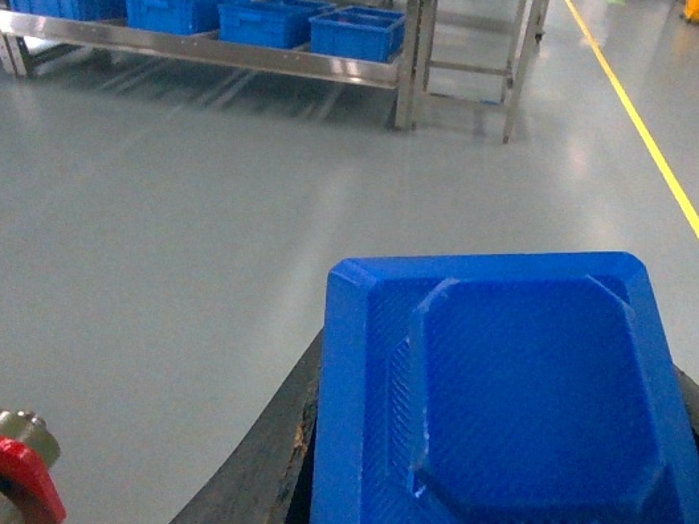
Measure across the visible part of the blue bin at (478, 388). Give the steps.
True size: about 4.7 cm
Edge pixels: (321, 388), (679, 388)
Size in the image = 679 - 321 = 358 px
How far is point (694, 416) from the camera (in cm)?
7.4
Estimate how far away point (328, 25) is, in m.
2.267
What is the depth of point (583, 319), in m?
0.068
